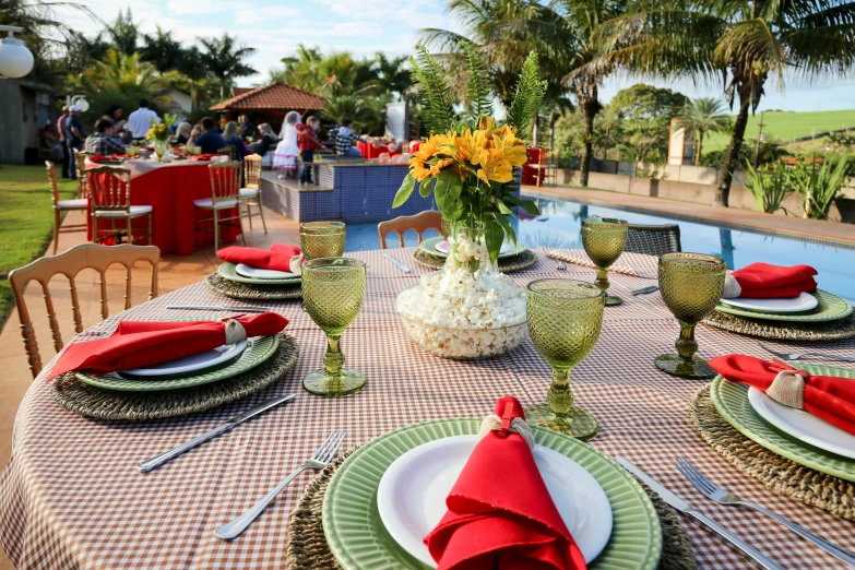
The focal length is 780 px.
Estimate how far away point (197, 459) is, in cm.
87.1
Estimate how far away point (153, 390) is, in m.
0.970
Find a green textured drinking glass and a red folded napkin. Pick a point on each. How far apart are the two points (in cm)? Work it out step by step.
Green textured drinking glass: at (563, 347), depth: about 91.3 cm
Red folded napkin: at (157, 343), depth: about 102.8 cm
Offset across the image: about 51.7 cm
Depth offset = 102.8 - 91.3 = 11.5 cm
Straight-line distance = sqrt(offset across the image^2 + depth offset^2) = sqrt(51.7^2 + 11.5^2) = 53.0 cm
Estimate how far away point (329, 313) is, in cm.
102.3
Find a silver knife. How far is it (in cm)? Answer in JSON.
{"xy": [212, 432], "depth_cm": 92.1}
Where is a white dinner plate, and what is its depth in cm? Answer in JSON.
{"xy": [444, 466], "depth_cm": 80.5}
